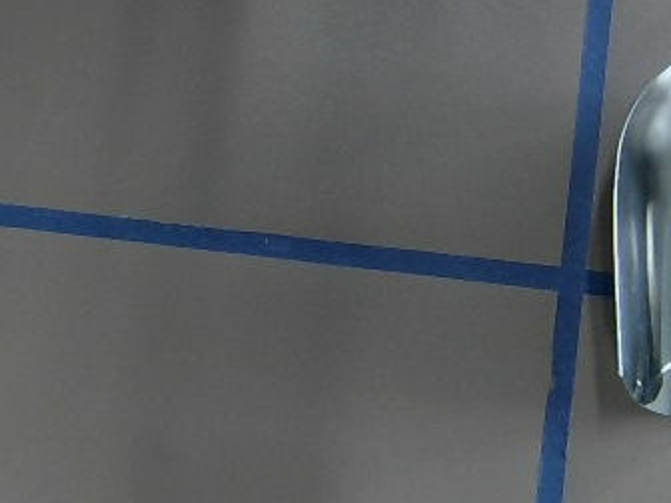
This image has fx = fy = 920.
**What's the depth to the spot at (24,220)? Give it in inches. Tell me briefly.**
The camera is 15.5in from the spot at (24,220).

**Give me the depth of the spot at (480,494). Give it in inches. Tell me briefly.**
Somewhere near 14.8in.

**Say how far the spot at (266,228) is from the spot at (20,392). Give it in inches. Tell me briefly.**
Just about 4.9in.

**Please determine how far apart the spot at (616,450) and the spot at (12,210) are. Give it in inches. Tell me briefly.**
Estimated: 10.7in.

